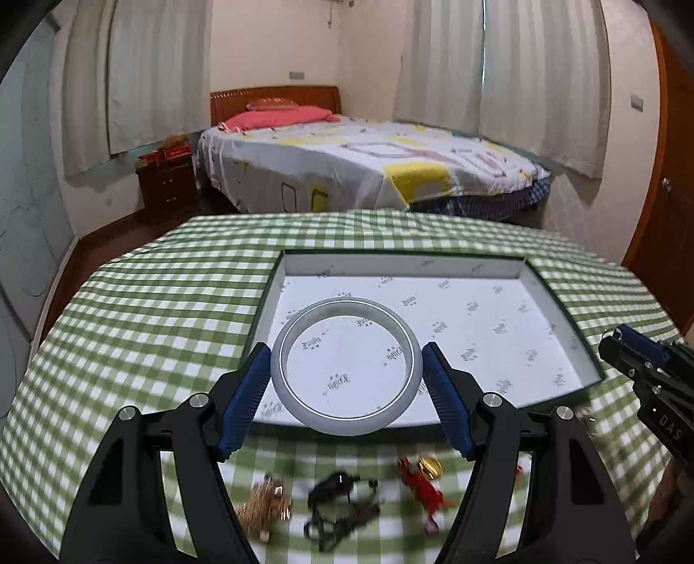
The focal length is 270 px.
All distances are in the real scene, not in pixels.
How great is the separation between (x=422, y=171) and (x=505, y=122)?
132.2cm

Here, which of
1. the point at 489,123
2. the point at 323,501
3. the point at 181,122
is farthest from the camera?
the point at 181,122

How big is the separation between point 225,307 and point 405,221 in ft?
1.15

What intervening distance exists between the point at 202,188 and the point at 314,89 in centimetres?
150.3

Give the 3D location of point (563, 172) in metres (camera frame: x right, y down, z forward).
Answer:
(1.341, -0.667, 1.149)

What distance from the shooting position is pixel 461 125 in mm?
1509

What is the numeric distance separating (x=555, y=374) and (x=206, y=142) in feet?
7.36

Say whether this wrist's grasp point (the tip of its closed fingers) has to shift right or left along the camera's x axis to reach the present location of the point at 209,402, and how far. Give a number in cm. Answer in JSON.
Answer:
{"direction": "left", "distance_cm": 4.1}

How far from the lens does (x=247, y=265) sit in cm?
34.9

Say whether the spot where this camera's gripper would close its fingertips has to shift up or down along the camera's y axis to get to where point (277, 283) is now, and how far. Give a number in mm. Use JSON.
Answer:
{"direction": "up", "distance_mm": 30}

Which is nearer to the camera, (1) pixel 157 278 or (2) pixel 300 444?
(2) pixel 300 444

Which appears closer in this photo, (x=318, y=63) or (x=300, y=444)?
(x=300, y=444)

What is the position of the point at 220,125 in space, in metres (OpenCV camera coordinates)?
(-1.030, -1.258, 1.730)

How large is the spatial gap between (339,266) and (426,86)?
6.560ft

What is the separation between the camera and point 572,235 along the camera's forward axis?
1.25 m

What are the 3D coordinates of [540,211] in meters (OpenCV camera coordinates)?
(1.272, -0.451, 1.386)

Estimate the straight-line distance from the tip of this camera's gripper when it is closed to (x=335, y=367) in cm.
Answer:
10.1

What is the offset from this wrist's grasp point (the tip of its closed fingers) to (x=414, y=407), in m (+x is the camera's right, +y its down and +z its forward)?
(0.053, 0.067, 0.060)

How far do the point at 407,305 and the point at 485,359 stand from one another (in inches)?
4.10

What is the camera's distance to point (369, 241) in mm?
393

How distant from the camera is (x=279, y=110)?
1.79 meters

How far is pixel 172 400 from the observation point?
181 millimetres

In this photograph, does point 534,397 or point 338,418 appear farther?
point 534,397

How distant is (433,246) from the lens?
379mm

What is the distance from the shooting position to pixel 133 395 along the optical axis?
0.573ft

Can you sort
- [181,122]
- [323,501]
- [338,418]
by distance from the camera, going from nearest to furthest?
[338,418]
[323,501]
[181,122]

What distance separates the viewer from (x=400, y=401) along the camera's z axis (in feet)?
0.35
